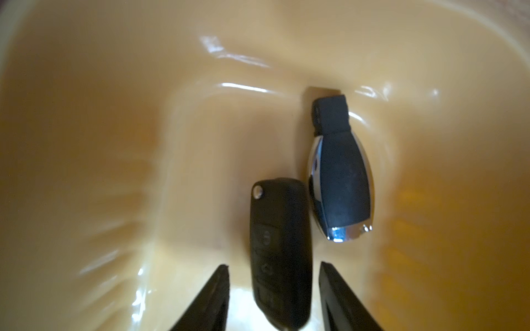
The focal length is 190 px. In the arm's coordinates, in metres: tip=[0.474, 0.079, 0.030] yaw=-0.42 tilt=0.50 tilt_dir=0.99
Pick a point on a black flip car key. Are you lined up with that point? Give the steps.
Black flip car key: at (279, 243)
Going straight down, the gripper lands at: (271, 272)
Offset right in the image ~ 0.003 m
Offset up in the image ~ 0.019 m
Image right, in the arm's axes = (cos(yaw), sin(yaw)) = (cos(-0.42), sin(-0.42)) = (0.913, -0.408)
Image up, in the arm's axes = (-sin(yaw), cos(yaw)) = (0.408, 0.913)
Move = offset right * image right + offset up * image up = 0.003 * (0.913, -0.408) + 0.019 * (0.408, 0.913) = (0.010, 0.016) m
Target = tip + move = (0.474, 0.079) + (0.010, 0.016) = (0.484, 0.095) m
Length of the move = sqrt(0.010**2 + 0.016**2) = 0.019 m
Lined up (within 0.02 m)? 0.019 < 0.02, so yes
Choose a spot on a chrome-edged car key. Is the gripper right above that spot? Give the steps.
Chrome-edged car key: at (341, 183)
Going straight down, the gripper lands at: (271, 272)
Offset right in the image ~ 0.038 m
Offset up in the image ~ 0.043 m
Image right, in the arm's axes = (cos(yaw), sin(yaw)) = (cos(-0.42), sin(-0.42)) = (0.913, -0.408)
Image up, in the arm's axes = (-sin(yaw), cos(yaw)) = (0.408, 0.913)
Move = offset right * image right + offset up * image up = 0.038 * (0.913, -0.408) + 0.043 * (0.408, 0.913) = (0.052, 0.024) m
Target = tip + move = (0.474, 0.079) + (0.052, 0.024) = (0.526, 0.103) m
Length of the move = sqrt(0.052**2 + 0.024**2) = 0.057 m
Lined up (within 0.02 m)? 0.057 >= 0.02, so no
